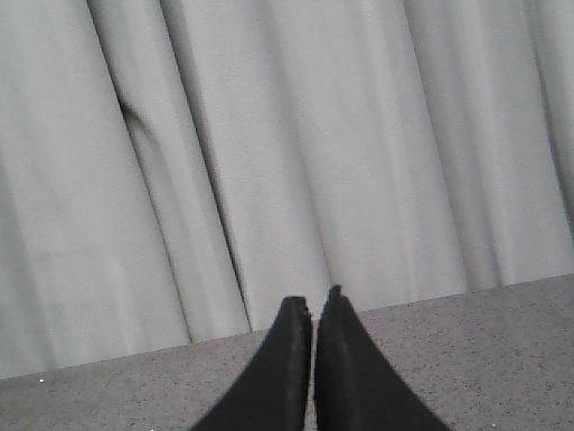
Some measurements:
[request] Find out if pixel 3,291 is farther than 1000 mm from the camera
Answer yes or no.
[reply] no
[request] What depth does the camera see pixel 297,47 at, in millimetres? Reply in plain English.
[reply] Roughly 632 mm from the viewpoint.
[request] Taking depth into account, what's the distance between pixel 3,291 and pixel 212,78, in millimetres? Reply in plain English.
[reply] Looks like 344 mm.
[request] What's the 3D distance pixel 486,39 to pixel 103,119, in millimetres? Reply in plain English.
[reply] Roughly 434 mm.
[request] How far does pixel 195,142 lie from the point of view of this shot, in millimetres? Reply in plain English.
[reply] It's 626 mm away.
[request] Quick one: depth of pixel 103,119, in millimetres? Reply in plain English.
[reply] Roughly 620 mm from the viewpoint.
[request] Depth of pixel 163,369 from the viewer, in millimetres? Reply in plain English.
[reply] 618 mm or so.
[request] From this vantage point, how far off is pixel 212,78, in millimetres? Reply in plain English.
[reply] Depth: 606 mm.
